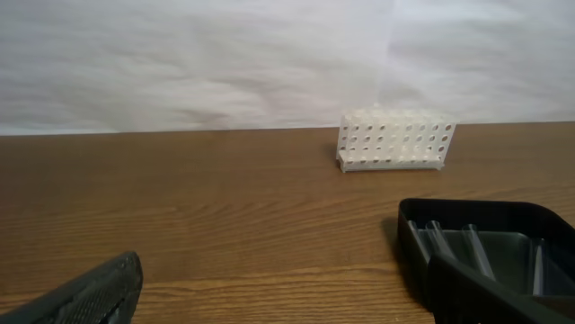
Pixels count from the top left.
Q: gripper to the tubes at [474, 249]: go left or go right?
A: right
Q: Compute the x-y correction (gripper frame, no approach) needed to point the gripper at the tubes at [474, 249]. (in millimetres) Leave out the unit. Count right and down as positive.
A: 215, 169
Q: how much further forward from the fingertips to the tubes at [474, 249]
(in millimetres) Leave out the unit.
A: 201
